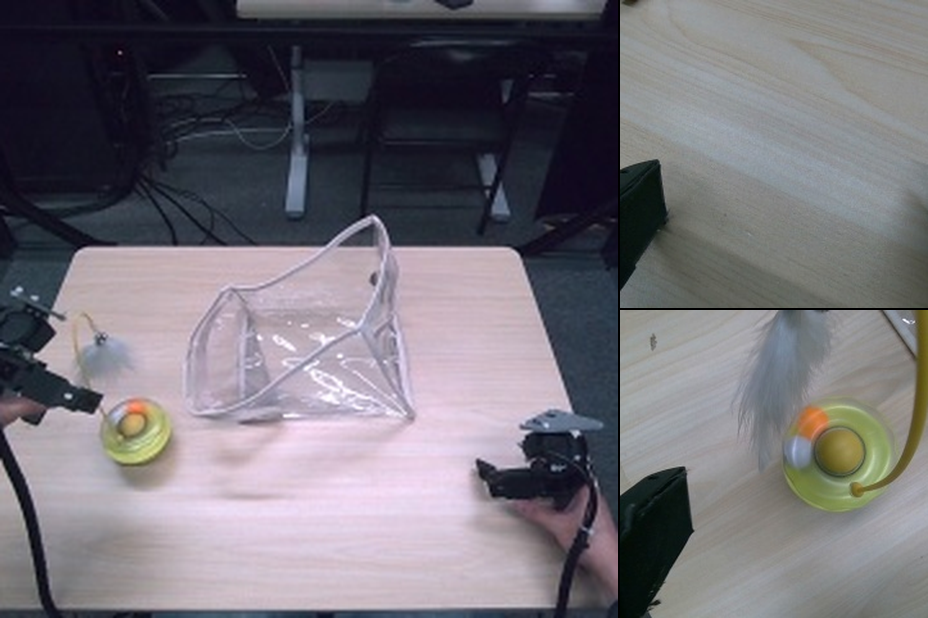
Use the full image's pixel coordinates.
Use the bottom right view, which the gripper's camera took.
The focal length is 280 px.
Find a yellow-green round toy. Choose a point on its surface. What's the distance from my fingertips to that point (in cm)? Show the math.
Where the fingertips would meet: pixel (819, 482), depth: about 11.4 cm
Yellow-green round toy: pixel (841, 454), depth: about 20.4 cm
Ahead = object depth - fingertip depth = 20.4 - 11.4 = 9.0 cm
Right of the fingertips: about 2.4 cm
Down from the fingertips: about -1.5 cm
Distance = sqrt(ahead^2 + right^2 + down^2) = sqrt(9.0^2 + 2.4^2 + (-1.5)^2) = 9.4 cm
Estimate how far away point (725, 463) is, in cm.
25.3
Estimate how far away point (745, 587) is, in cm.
24.4
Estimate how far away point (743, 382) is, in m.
0.261
